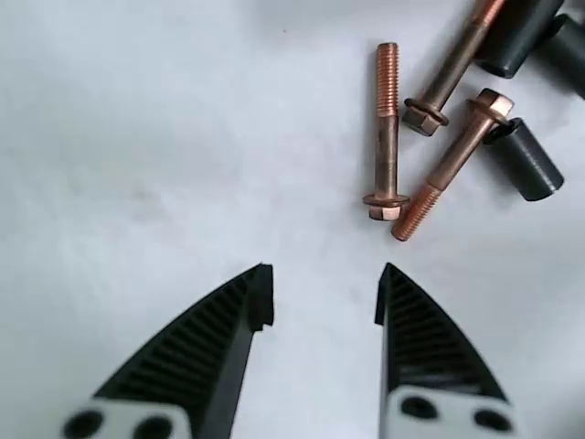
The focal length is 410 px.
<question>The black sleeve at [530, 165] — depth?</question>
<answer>about 17.7 cm</answer>
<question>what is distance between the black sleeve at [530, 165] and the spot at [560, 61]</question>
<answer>about 4.4 cm</answer>
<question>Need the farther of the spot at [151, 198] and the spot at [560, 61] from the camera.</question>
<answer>the spot at [151, 198]</answer>
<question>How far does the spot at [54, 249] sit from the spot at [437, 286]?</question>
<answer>about 19.7 cm</answer>
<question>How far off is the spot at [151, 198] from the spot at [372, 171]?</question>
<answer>about 10.9 cm</answer>
